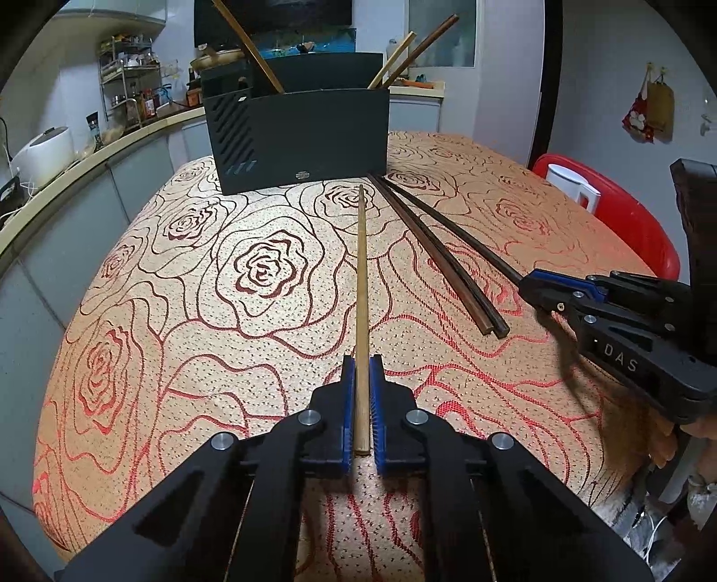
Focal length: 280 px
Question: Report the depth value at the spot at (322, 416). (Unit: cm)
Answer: 8 centimetres

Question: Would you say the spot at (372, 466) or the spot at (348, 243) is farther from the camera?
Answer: the spot at (348, 243)

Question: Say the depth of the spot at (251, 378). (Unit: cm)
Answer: 13 centimetres

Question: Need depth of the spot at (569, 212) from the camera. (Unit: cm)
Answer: 29 centimetres

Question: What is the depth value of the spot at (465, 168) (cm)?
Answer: 37 centimetres

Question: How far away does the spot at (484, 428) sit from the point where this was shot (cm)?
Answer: 11 centimetres

